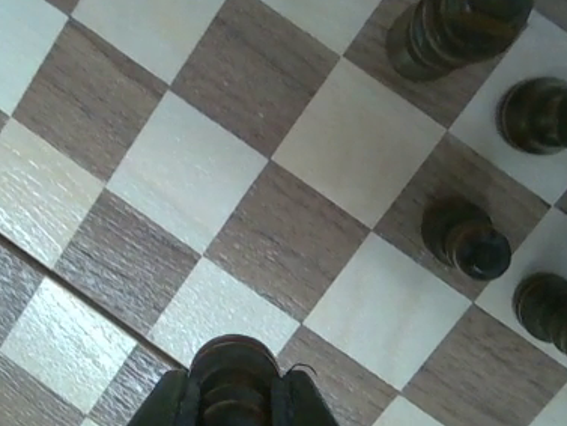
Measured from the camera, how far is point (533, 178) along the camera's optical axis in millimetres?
144

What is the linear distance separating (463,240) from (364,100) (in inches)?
1.63

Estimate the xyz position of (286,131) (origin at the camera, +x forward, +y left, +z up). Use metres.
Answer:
(0.144, -0.001, 0.020)

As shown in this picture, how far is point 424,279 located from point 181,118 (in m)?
0.072

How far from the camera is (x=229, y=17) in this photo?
0.140 metres

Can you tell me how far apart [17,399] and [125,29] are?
0.105 metres

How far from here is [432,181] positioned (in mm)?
145

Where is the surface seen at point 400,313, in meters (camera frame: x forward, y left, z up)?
(0.151, -0.029, -0.025)

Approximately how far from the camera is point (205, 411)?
82mm

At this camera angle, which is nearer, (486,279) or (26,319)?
(486,279)

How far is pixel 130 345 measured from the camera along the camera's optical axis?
0.155 metres

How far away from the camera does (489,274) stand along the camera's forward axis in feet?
0.398

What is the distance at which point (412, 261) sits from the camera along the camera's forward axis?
14.8 cm

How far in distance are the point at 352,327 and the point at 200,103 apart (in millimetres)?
68

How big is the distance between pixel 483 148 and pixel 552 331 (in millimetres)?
44

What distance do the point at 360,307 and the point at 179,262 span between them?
1.85 inches

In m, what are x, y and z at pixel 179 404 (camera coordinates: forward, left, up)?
(0.077, 0.014, -0.025)

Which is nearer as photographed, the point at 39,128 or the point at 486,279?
the point at 486,279

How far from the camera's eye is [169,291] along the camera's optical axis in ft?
0.498

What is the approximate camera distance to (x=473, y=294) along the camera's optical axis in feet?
0.490
